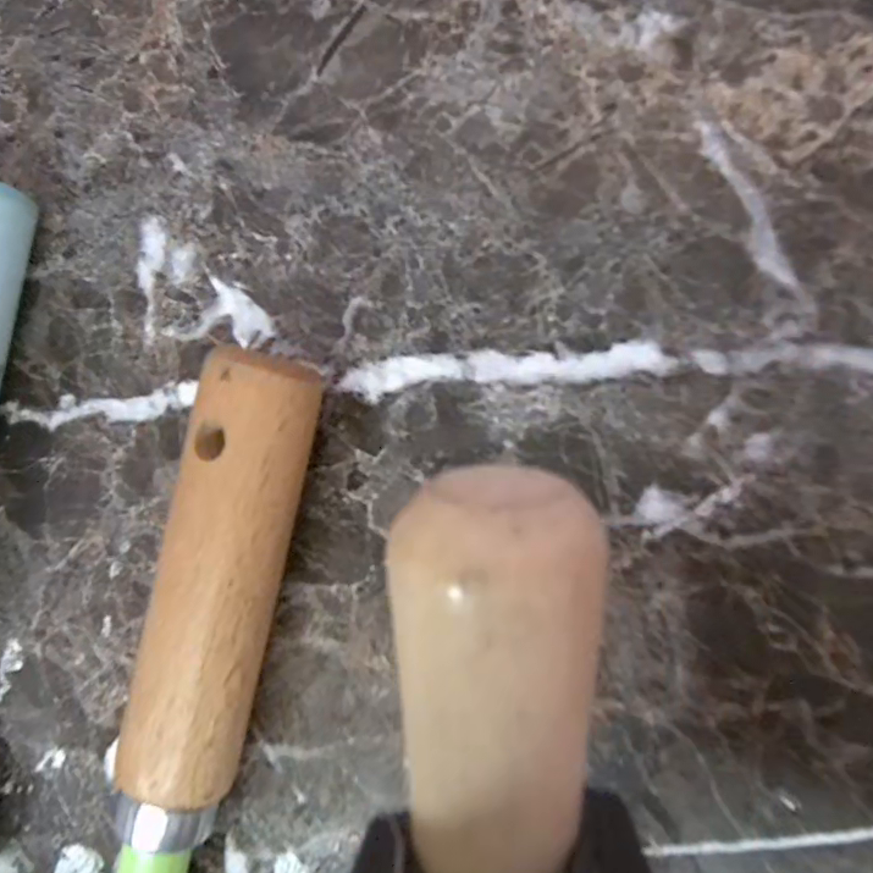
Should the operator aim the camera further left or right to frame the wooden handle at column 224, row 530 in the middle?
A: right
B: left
B
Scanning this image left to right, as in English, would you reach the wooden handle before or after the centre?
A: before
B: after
A
